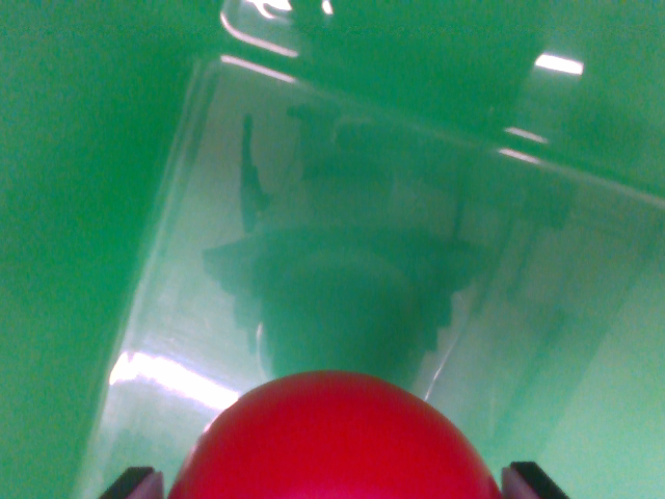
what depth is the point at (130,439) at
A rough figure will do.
9 inches.
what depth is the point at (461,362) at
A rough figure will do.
8 inches.
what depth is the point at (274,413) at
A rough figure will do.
5 inches.
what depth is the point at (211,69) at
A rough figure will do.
8 inches.
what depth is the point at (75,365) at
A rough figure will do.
8 inches.
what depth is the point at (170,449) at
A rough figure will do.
9 inches.
